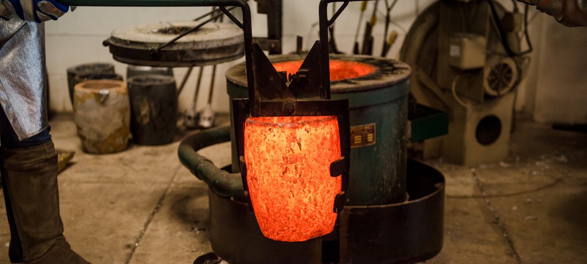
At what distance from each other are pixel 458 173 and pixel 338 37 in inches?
66.3

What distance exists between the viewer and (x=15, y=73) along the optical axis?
2.20m

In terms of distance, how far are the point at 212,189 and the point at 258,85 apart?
1.22 m

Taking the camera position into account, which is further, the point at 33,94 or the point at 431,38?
the point at 431,38

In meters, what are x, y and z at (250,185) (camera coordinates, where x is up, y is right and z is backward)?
(-0.13, -0.11, -1.47)

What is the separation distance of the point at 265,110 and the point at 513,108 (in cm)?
364

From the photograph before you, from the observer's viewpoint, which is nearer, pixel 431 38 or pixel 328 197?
pixel 328 197

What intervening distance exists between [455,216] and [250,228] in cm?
125

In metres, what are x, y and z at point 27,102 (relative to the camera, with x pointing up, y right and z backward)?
(0.11, -0.99, -2.24)

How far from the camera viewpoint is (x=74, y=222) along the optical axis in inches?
125

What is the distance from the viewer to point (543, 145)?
4355 mm

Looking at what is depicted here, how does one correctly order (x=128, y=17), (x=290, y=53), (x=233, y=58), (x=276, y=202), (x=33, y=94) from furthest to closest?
(x=128, y=17) → (x=290, y=53) → (x=233, y=58) → (x=33, y=94) → (x=276, y=202)

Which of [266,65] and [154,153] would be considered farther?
[154,153]

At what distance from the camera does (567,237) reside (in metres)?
2.98

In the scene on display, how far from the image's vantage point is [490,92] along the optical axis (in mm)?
3818

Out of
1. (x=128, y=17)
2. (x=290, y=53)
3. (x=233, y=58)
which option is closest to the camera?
(x=233, y=58)

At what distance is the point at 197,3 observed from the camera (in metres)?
1.50

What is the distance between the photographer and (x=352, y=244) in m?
2.57

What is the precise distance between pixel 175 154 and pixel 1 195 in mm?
1192

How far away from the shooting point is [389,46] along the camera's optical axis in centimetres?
408

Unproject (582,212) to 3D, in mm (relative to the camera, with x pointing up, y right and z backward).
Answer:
(-437, 1574, -3277)

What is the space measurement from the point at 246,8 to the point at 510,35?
9.14 ft

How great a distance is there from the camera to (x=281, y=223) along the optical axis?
1.43 m
